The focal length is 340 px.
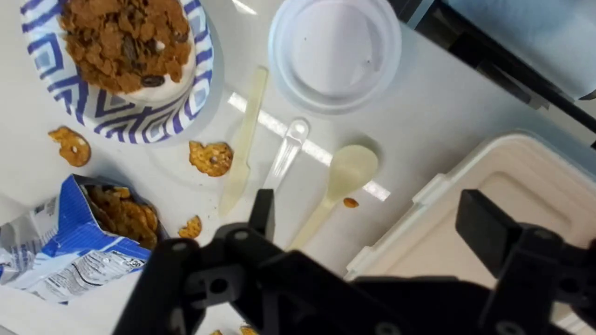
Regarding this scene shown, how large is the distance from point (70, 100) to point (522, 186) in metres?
0.362

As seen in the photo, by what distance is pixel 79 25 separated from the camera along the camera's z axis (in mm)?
266

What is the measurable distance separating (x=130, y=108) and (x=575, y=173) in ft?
1.115

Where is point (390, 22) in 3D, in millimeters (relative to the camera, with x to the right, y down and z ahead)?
(61, -100, 233)

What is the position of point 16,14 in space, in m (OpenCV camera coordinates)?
(-0.243, -0.133, 0.293)

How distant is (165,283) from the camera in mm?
91

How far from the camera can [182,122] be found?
261 mm

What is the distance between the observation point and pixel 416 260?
1.013 feet

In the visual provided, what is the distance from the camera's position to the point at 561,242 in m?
0.112

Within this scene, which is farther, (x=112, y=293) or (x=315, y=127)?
(x=112, y=293)

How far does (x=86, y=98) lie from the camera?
28.1 centimetres

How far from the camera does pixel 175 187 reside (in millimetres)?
329

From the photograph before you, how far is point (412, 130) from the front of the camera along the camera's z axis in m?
0.267

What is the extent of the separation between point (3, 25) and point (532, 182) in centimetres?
45.7

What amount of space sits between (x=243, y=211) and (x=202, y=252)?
21.5 cm

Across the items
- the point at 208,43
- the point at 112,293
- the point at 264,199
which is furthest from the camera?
the point at 112,293

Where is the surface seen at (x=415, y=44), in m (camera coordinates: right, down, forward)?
(0.081, -0.088, 0.243)

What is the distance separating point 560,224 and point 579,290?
19.2cm

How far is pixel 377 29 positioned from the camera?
0.239 metres

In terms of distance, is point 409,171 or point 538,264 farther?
point 409,171

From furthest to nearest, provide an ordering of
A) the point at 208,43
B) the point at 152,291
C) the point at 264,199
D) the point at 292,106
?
the point at 292,106
the point at 208,43
the point at 264,199
the point at 152,291

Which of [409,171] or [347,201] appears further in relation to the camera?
[347,201]

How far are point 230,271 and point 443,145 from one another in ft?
0.694
